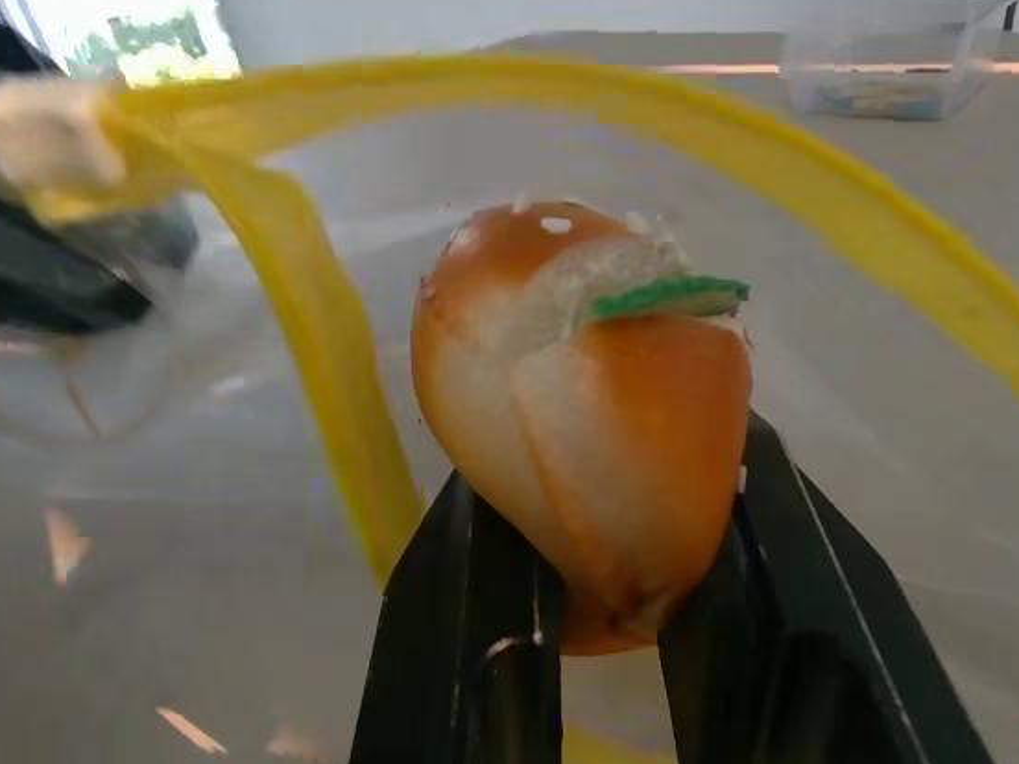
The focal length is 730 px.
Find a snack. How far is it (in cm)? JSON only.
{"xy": [582, 375], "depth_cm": 5.9}
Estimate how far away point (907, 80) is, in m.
0.38
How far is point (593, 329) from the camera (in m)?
0.06
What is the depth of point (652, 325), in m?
0.06
